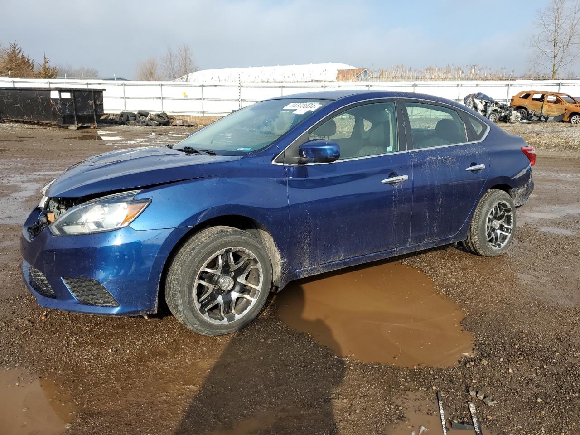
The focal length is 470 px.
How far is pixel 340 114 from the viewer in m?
3.96

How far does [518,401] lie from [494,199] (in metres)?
2.65

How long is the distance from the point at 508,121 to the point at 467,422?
83.0 feet

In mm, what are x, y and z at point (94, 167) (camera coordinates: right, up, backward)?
(-1506, 382, -3650)

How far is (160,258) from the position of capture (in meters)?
3.02

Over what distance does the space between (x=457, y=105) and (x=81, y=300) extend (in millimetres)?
3932

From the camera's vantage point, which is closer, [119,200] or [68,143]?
[119,200]

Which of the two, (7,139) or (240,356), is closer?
(240,356)

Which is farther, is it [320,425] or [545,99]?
[545,99]

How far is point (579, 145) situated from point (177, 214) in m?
18.8

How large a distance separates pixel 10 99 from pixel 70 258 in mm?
22743

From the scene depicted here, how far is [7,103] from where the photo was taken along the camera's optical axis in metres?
22.0

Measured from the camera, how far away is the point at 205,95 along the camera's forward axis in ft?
92.3

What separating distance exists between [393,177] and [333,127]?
2.18ft

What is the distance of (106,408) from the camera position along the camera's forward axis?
2.59 m

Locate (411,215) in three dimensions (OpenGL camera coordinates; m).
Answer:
(1.07, 0.02, -4.17)

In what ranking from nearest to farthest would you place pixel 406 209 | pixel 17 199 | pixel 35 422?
pixel 35 422 → pixel 406 209 → pixel 17 199

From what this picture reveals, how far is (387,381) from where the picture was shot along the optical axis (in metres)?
2.88

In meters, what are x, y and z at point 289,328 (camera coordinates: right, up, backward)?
(0.00, -0.82, -3.52)

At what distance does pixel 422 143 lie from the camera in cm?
434

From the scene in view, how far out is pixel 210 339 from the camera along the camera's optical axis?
3357 mm

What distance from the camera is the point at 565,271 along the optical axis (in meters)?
4.82

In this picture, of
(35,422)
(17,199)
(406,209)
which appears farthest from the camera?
(17,199)
